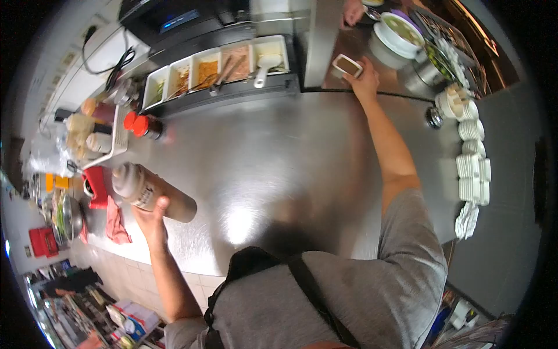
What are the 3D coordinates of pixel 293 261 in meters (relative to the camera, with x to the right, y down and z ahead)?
(0.037, 0.144, 0.300)

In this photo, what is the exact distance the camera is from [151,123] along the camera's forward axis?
1.555 ft

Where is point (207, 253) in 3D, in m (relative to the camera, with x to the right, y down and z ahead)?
(-0.193, 0.210, 0.472)

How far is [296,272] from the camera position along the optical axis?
262mm

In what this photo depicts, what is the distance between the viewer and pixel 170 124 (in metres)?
0.47

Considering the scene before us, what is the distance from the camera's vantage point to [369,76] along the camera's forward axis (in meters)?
0.35

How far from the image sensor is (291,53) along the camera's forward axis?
0.38m

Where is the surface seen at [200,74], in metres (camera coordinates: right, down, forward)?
(-0.220, -0.322, 0.434)

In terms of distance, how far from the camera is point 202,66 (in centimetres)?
42.8

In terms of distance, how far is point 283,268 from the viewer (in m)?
0.28

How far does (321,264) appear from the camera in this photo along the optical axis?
0.863ft

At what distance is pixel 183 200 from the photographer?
34.7cm
